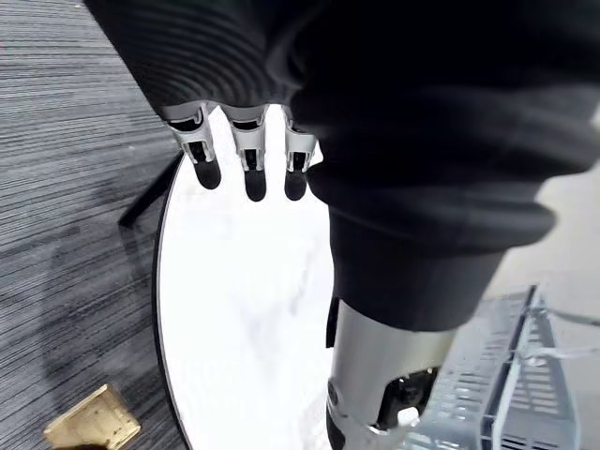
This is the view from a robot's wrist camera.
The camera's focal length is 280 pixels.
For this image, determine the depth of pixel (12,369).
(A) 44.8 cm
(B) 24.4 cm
(A)
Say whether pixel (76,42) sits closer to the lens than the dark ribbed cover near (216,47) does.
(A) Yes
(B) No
(B)
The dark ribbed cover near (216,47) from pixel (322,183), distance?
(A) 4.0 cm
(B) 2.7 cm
(A)
